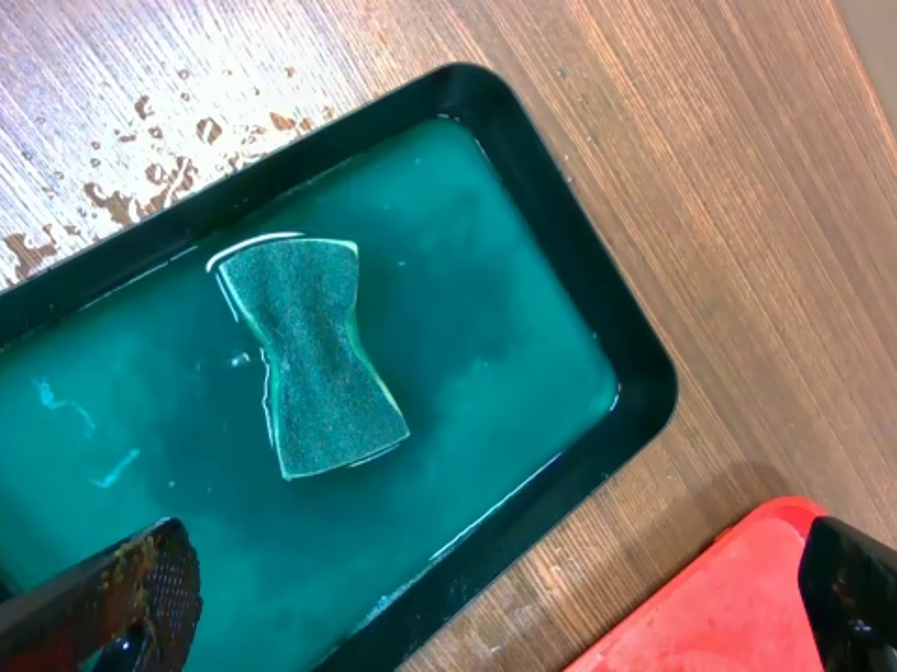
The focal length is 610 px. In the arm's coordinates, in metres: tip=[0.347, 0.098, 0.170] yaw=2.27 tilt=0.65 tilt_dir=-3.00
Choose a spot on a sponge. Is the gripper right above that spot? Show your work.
Sponge: pixel (284, 277)
Where the gripper would land: (351, 454)
Gap right in the picture ≈ -0.027 m
Gap up in the picture ≈ 0.067 m
Picture right, in the arm's axes = (cos(yaw), sin(yaw)) = (cos(2.27), sin(2.27)) = (-0.644, 0.765)
Picture up, in the arm's axes = (-sin(yaw), cos(yaw)) = (-0.765, -0.644)
Move = gap right × picture right + gap up × picture up = -0.027 × (-0.644, 0.765) + 0.067 × (-0.765, -0.644) = (-0.034, -0.064) m
Target = tip + move = (0.347, 0.098) + (-0.034, -0.064) = (0.313, 0.034) m
Distance to move = √((-0.034)² + (-0.064)²) = 0.072 m
Lined up (within 0.02 m)? 0.072 ≥ 0.02, so no
